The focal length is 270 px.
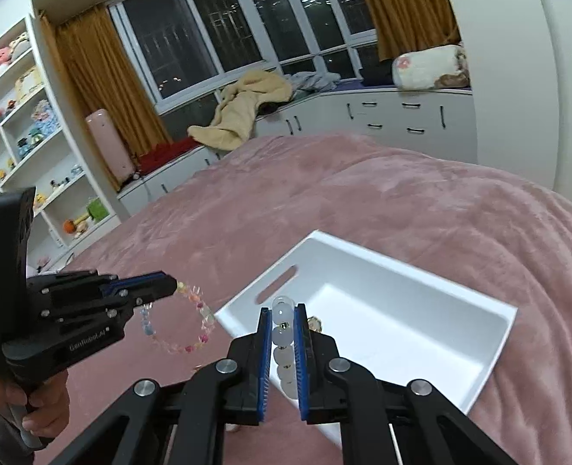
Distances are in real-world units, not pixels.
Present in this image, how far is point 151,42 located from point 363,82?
1.84 meters

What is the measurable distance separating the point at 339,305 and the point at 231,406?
0.35 metres

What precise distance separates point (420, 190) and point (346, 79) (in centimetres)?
233.7

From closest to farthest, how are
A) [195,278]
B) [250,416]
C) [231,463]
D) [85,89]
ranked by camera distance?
1. [250,416]
2. [231,463]
3. [195,278]
4. [85,89]

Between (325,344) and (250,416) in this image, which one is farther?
(325,344)

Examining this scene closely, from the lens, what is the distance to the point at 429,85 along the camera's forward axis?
114.9 centimetres

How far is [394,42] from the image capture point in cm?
155.2

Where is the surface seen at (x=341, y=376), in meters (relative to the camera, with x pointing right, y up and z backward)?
(0.016, -0.041, -0.067)

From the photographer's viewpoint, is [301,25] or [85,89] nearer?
[85,89]

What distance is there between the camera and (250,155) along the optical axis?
3.684 feet

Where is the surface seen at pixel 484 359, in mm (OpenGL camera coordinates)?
(222, -137, -207)

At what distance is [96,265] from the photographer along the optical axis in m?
0.89

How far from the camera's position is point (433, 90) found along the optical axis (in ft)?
3.81

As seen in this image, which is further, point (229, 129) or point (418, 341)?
point (229, 129)

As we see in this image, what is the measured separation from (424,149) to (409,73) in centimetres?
50.7

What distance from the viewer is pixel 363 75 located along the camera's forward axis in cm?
166.0

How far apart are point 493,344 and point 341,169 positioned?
593mm

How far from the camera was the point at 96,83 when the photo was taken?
141.4 centimetres

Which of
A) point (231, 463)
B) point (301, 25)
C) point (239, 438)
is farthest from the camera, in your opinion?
point (301, 25)

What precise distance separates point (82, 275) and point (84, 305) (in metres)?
0.06

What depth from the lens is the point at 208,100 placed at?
7.092 feet

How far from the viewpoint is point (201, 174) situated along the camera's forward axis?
1.25 metres

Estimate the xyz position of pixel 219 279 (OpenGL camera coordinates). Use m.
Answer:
(-0.132, -0.092, -0.505)
